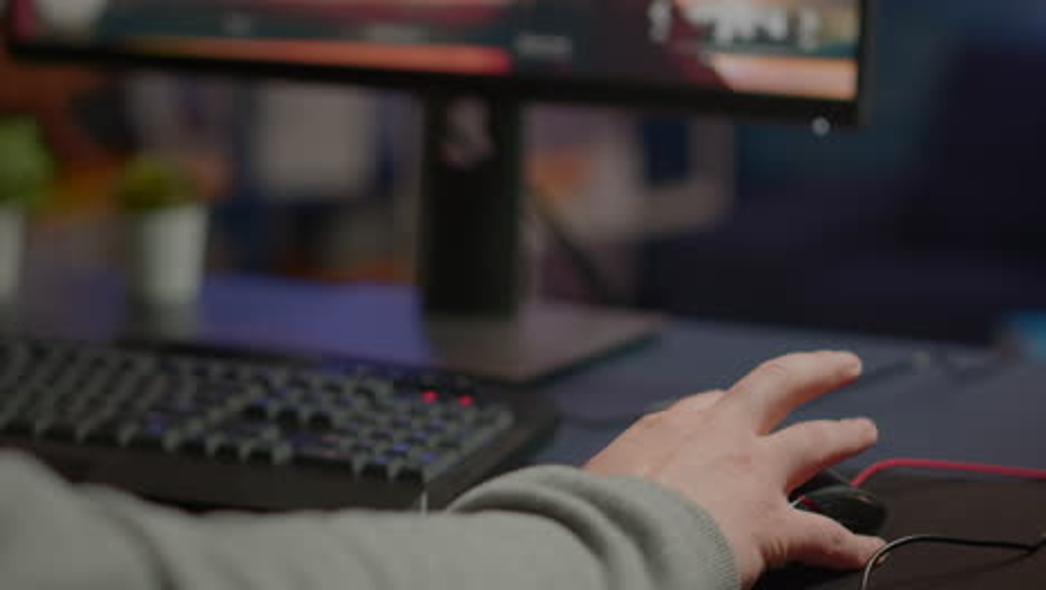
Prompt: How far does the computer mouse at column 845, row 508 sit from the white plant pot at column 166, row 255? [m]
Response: Around 0.66 m.

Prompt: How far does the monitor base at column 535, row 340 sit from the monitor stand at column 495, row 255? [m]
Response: Around 0.10 m.

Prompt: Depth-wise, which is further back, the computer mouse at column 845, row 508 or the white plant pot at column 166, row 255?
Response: The white plant pot.

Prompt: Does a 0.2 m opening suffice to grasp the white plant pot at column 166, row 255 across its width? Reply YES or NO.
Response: YES.

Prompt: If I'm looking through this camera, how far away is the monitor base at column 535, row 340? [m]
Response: Around 1.49 m.

